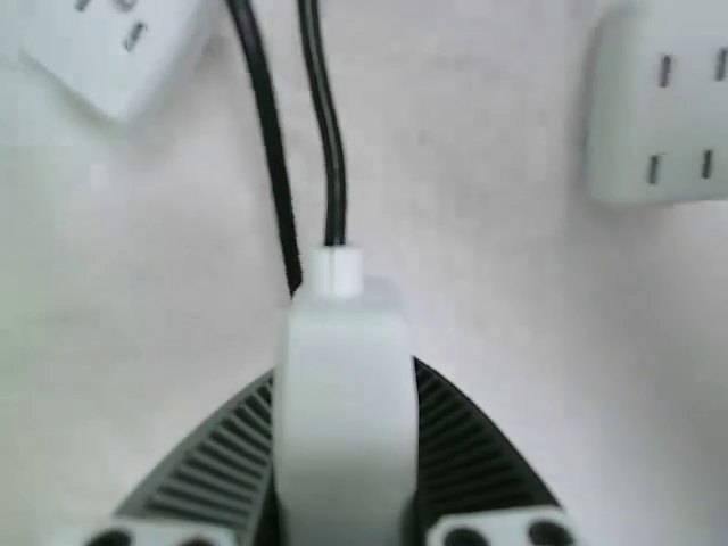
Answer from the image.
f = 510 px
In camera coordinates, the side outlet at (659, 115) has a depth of 0.12m.
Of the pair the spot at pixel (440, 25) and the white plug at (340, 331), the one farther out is the spot at pixel (440, 25).
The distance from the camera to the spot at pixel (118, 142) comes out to 0.14m.
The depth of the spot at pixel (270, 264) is 0.15m.
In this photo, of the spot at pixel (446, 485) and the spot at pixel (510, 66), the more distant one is the spot at pixel (510, 66).
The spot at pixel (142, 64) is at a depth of 0.12m.
